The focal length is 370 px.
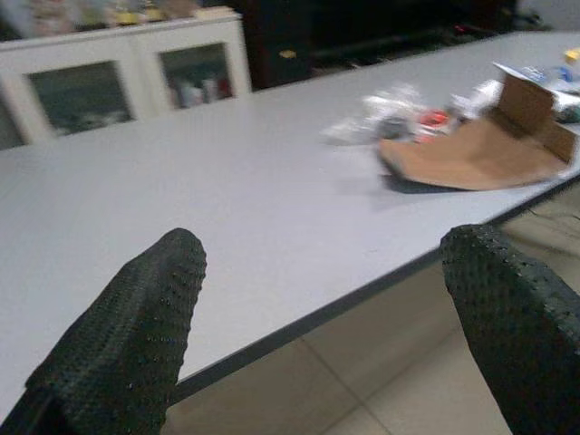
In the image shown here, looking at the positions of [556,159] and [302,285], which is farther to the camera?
[556,159]

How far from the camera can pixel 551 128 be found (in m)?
0.376

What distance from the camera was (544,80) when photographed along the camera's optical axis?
0.574 meters

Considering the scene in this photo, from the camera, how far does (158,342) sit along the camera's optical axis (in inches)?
2.76

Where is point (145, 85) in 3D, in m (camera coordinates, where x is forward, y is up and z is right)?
(1.153, 0.416, -0.463)

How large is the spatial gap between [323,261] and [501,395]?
0.233m

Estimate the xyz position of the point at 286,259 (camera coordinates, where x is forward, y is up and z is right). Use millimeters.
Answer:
(312, -36, -5)

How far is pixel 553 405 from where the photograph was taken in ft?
0.197

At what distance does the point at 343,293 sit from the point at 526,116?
31.5cm

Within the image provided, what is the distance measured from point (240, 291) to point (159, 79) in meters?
1.083

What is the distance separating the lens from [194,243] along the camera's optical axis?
95mm

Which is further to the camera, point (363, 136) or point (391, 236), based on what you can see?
point (363, 136)

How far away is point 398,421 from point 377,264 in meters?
0.743

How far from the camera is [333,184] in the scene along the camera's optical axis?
424mm

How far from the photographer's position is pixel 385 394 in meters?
0.926

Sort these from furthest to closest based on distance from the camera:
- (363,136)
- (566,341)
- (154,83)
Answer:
(154,83) → (363,136) → (566,341)

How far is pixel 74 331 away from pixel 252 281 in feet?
0.764

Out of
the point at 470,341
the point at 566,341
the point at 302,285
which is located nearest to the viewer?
the point at 566,341

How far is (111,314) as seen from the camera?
6.3 cm

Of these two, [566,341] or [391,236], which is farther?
[391,236]

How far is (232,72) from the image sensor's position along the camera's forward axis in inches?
49.93

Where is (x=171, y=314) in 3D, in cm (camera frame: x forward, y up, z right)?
(7.7, -2.0, -2.5)

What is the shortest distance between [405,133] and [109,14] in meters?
1.189
